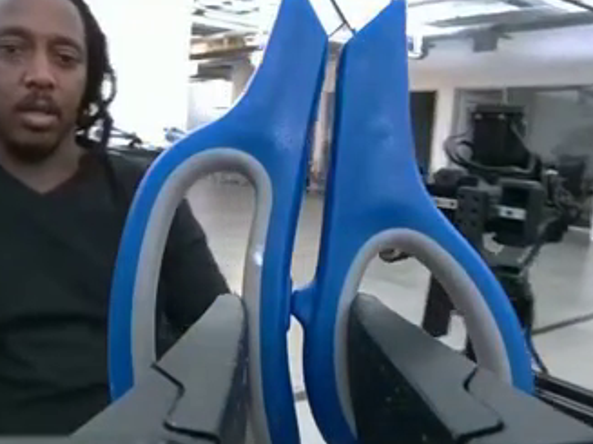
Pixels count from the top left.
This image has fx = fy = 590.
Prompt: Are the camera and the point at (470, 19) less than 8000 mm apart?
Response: yes

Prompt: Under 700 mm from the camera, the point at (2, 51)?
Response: yes

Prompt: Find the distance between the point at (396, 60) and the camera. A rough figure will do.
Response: Judging by eye, the point at (396, 60) is 104 mm from the camera.

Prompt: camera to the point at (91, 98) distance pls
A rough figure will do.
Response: The z-distance from the camera to the point at (91, 98) is 662 mm.

